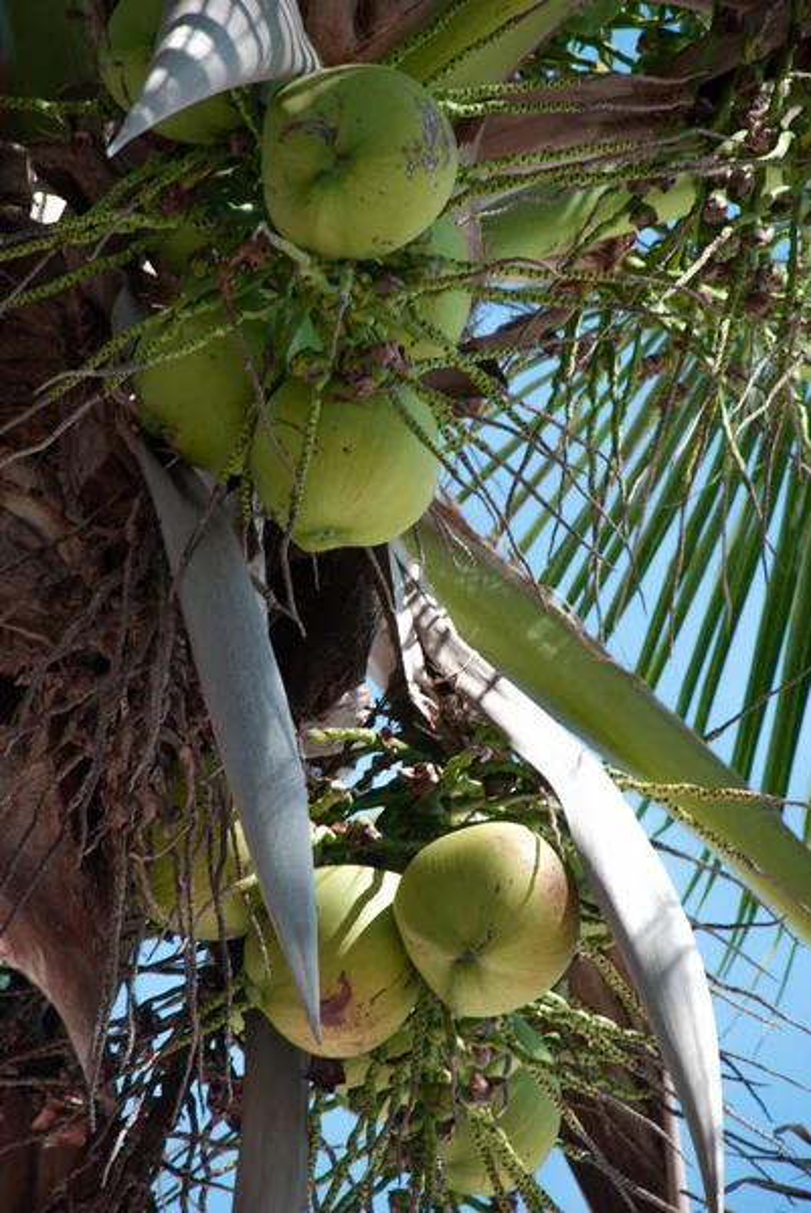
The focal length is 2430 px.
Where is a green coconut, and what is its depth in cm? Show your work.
Pixel: (488, 916)
Endpoints: (480, 825), (496, 1013)
Size in the image = √((496 - 480)² + (1013 - 825)²) = 189 px
Real size ≈ 20.0 cm
Depth = focal length · real size / size in the image = 2430 · 20.0 / 189 = 257.1 cm
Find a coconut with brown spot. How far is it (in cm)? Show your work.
Pixel: (356, 160)
Endpoints: (267, 211), (441, 112)
Size in the image = √((441 - 267)² + (211 - 112)²) = 200 px
Real size ≈ 18.5 cm
Depth = focal length · real size / size in the image = 2430 · 18.5 / 200 = 224.8 cm
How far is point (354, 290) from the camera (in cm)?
230.8
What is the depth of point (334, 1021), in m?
2.611
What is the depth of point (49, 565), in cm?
266.5
